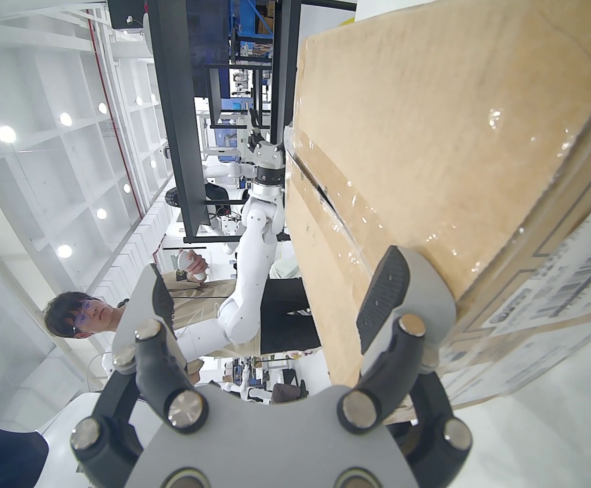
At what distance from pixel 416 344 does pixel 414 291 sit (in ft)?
0.056

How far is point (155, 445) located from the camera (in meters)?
0.051

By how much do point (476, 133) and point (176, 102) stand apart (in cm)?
77.4

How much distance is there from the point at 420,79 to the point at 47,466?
2.057 ft

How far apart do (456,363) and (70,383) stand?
5272 mm

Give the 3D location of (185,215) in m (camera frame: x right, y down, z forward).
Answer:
(-0.359, -0.084, 0.731)

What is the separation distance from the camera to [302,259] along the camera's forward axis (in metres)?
0.290

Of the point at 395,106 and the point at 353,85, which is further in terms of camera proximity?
the point at 353,85

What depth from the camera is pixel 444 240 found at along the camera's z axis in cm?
8.4

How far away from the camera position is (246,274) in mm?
592

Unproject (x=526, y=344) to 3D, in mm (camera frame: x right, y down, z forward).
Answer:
(120, 52, 117)

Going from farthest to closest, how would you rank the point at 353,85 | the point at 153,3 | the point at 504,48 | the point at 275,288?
the point at 275,288, the point at 153,3, the point at 353,85, the point at 504,48

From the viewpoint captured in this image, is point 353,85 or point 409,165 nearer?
point 409,165

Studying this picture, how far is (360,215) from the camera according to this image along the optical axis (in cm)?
14.2

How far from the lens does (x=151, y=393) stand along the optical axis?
0.205 ft

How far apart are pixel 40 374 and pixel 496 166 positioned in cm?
522.9

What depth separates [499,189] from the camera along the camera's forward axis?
64 mm

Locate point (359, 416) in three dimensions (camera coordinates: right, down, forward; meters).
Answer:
(0.015, 0.041, 0.054)

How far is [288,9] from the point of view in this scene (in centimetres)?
55.8

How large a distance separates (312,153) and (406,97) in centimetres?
12.9

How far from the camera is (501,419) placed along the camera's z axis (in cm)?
21.2

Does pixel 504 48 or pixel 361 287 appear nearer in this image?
pixel 504 48

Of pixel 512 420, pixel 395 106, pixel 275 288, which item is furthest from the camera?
pixel 275 288
